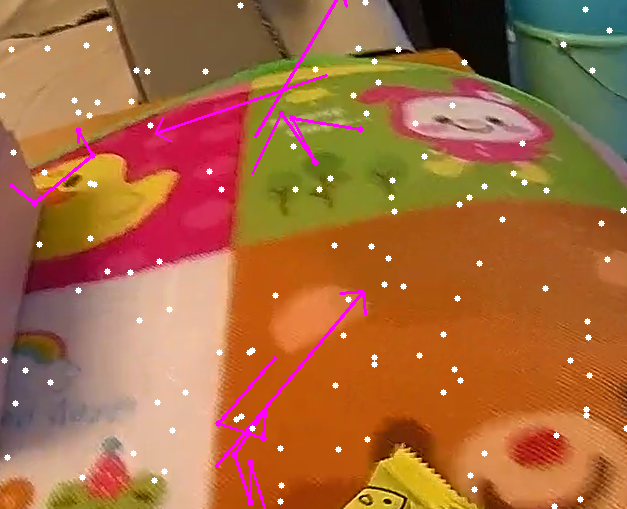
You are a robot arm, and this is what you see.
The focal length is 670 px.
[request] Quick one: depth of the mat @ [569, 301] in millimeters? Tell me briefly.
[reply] Close to 234 mm.
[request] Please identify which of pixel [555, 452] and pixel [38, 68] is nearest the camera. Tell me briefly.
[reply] Pixel [555, 452] is closer.
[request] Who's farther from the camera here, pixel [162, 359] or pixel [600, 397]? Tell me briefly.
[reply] Pixel [162, 359] lies farther out.
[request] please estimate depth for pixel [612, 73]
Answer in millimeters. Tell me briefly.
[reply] Roughly 1338 mm.
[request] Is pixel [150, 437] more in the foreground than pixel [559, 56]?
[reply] Yes.
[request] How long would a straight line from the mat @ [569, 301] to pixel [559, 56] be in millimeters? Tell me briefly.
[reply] 1258 mm
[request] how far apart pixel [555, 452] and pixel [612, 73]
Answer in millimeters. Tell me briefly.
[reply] That's roughly 1367 mm.
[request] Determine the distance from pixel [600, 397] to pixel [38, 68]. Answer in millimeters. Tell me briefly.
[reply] The distance is about 1048 mm.
